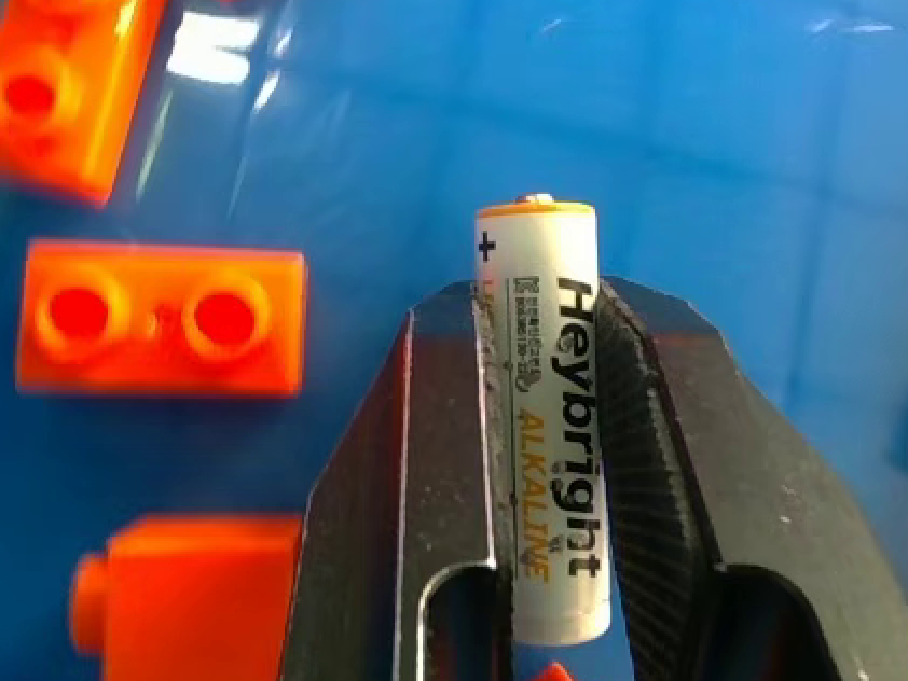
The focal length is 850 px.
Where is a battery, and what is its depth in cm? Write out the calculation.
Position in the image: (535, 244)
Edge pixels: (535, 197), (551, 645)
Size in the image = sqrt((551 - 535)^2 + (645 - 197)^2) = 448 px
Actual size ≈ 4.9 cm
Depth = focal length * actual size / size in the image = 850 * 4.9 / 448 = 9.3 cm
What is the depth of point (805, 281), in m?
0.12
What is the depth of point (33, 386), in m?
0.10
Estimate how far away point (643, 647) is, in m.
0.07
